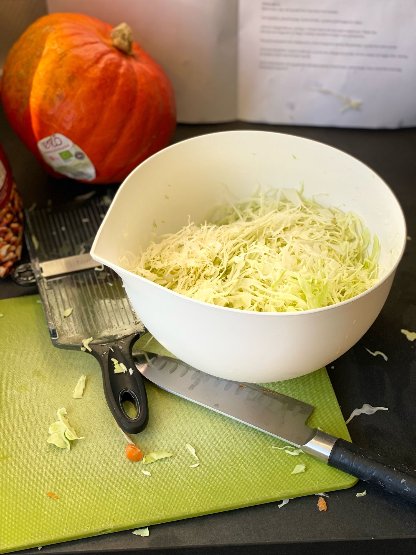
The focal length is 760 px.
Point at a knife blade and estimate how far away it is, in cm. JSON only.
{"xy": [233, 398], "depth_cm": 62.8}
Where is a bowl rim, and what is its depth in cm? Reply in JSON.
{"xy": [229, 309], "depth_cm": 54.7}
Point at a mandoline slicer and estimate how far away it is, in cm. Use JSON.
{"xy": [87, 301], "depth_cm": 71.1}
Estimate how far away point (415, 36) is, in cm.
87.4
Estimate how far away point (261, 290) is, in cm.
62.2
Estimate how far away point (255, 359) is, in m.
0.581
